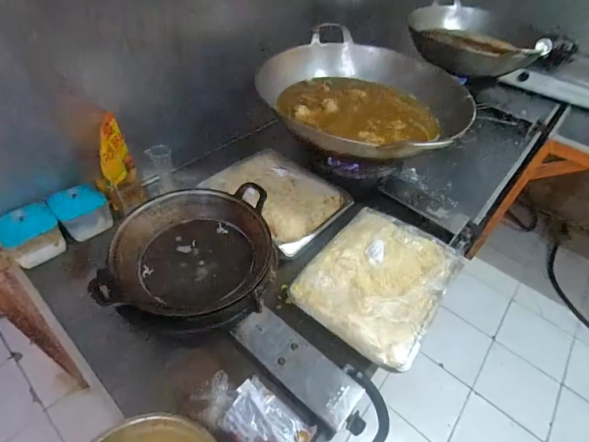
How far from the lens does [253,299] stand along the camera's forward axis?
0.572 m

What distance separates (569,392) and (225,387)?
1.602 metres

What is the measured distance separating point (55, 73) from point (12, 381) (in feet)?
4.263

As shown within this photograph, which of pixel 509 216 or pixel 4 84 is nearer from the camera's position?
pixel 4 84

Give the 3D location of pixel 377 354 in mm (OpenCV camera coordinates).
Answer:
(153, 247, 616)

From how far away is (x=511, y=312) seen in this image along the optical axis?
167.5cm

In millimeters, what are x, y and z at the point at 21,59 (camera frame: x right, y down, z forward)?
(-508, -300, 620)

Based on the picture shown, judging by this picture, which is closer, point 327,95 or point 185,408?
point 185,408

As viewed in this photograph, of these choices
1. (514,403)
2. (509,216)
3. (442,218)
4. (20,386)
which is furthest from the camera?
(509,216)

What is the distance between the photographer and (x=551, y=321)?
5.491ft

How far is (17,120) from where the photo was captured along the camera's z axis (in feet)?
2.174

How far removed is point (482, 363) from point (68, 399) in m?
1.799

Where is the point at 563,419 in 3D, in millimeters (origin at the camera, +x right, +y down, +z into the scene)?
(1092, 805, 1352)

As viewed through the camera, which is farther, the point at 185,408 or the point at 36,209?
the point at 36,209

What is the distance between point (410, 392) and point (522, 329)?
2.207 feet

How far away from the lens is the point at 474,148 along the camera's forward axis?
1226 millimetres

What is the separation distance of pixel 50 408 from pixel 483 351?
1.867 meters

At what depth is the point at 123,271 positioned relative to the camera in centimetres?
58.0

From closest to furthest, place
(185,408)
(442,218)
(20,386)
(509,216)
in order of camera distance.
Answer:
(185,408)
(442,218)
(20,386)
(509,216)

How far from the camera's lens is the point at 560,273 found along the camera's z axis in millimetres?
2176

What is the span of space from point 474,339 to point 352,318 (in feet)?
4.311

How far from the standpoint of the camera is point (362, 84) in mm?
1023

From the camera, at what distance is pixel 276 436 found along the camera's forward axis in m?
0.519
